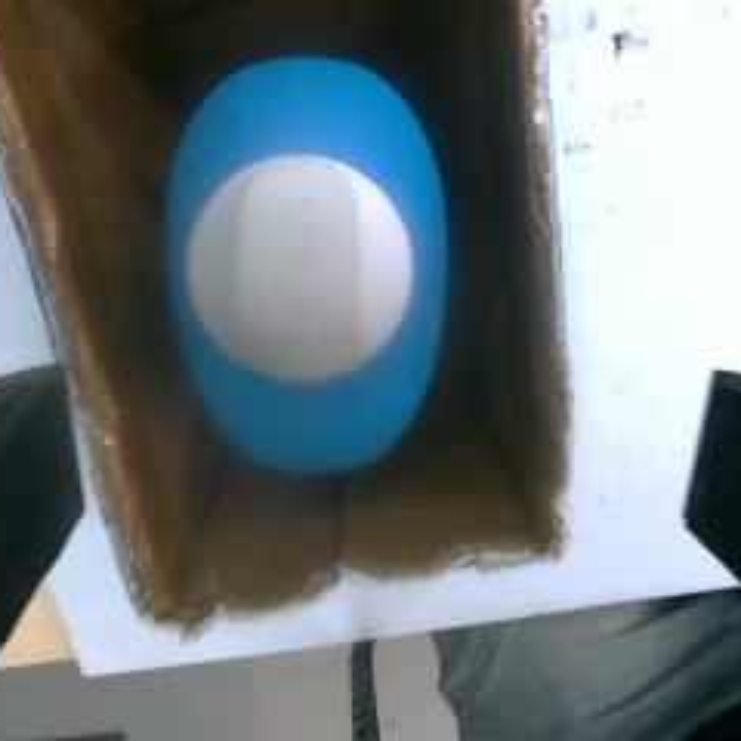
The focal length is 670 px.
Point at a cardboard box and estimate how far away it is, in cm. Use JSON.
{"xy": [239, 535], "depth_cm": 17.6}
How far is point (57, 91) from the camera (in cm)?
14.6
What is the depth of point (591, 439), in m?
0.307
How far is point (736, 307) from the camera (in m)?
0.287
